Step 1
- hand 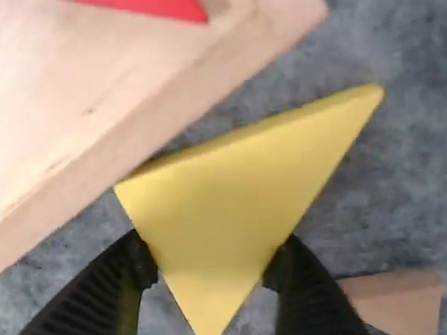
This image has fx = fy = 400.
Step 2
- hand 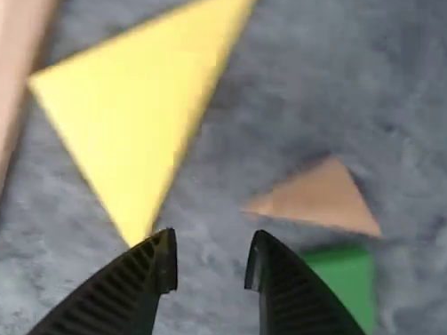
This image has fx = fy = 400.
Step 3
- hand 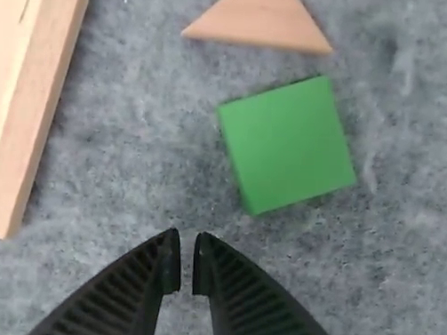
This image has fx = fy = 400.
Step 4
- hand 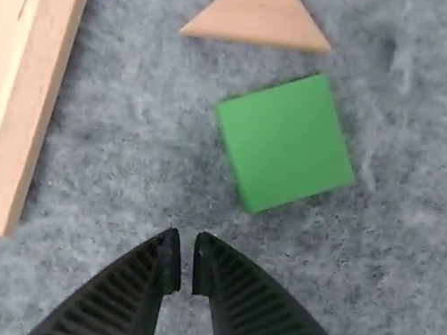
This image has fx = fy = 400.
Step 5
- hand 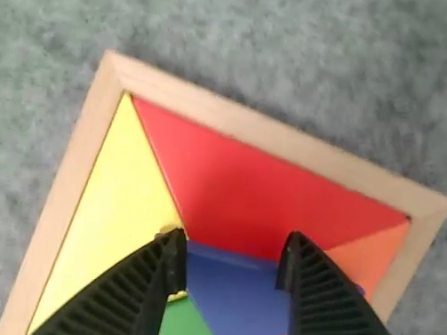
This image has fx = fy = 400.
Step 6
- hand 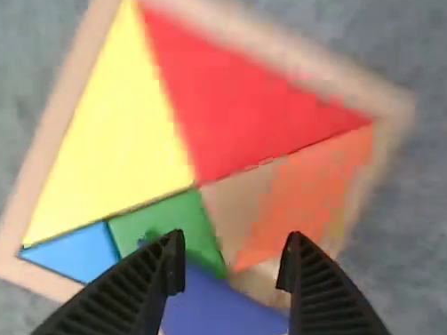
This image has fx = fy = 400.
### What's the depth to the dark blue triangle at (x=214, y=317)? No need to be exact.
15 centimeters

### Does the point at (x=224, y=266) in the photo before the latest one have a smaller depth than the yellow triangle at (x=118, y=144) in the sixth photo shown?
Yes

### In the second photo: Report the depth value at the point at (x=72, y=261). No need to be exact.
15 centimeters

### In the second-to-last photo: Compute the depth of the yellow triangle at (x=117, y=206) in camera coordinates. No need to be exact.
13 centimeters

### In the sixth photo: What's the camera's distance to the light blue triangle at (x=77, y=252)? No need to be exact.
15 centimeters

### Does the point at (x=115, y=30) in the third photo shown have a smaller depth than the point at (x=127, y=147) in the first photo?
No

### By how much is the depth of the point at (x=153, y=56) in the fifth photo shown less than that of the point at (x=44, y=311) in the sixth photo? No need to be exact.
3 centimeters

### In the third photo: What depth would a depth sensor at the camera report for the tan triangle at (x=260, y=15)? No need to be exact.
13 centimeters

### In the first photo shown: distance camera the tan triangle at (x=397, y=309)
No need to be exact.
12 centimeters

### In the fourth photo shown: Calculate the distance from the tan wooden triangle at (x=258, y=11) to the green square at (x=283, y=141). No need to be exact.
4 centimeters

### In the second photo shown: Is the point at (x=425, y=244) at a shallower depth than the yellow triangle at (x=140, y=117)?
No

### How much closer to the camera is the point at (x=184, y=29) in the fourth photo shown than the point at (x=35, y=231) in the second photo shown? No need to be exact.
2 centimeters

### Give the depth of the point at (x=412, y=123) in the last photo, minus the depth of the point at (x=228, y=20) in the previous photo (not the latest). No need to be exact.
3 centimeters

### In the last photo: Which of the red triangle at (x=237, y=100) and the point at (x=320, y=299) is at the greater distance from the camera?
The red triangle at (x=237, y=100)

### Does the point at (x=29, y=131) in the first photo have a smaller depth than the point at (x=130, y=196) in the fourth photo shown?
Yes

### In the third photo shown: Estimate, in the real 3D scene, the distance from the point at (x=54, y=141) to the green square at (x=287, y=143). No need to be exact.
7 centimeters

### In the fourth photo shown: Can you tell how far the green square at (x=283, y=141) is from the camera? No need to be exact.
12 centimeters

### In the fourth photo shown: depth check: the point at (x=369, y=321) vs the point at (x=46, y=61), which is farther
The point at (x=369, y=321)

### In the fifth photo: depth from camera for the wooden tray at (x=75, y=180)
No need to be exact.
13 centimeters

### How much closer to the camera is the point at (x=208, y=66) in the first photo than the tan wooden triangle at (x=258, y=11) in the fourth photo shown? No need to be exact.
3 centimeters

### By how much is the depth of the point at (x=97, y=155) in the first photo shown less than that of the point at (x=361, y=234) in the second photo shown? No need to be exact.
5 centimeters

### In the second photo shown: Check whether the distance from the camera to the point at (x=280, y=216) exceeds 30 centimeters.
No

